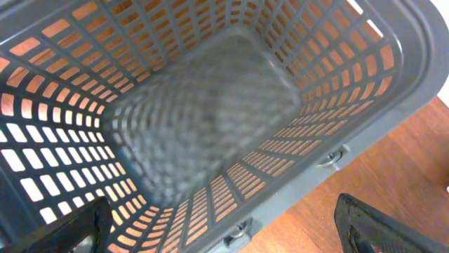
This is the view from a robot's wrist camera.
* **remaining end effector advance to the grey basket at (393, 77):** 6.5 inches.
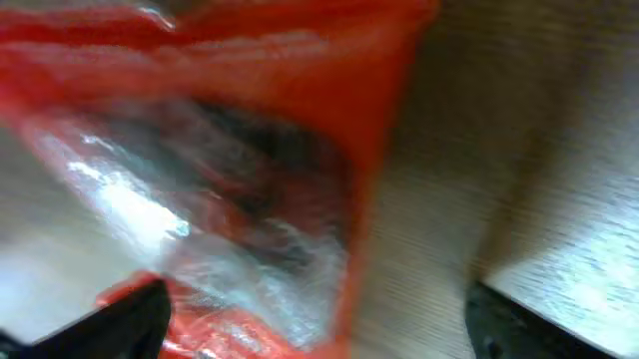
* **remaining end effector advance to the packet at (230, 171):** 1.3 inches.
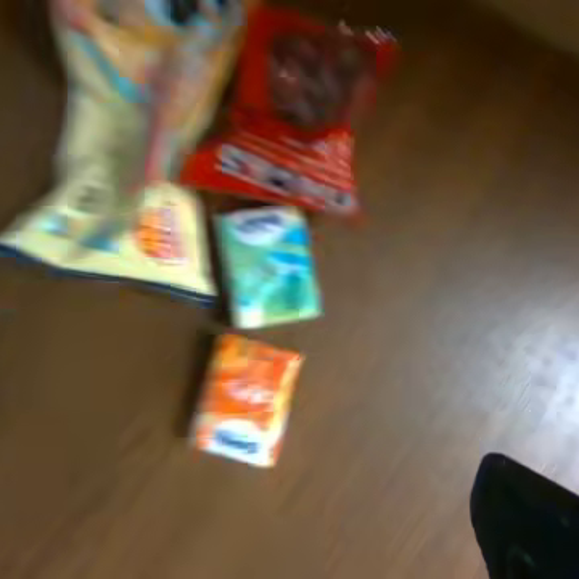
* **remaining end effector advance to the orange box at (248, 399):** 7.9 inches.
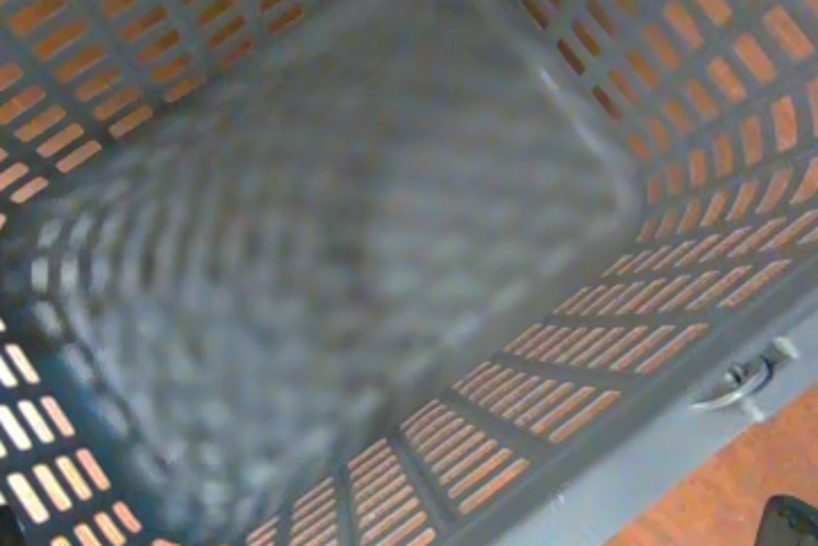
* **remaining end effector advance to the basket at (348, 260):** 13.4 inches.
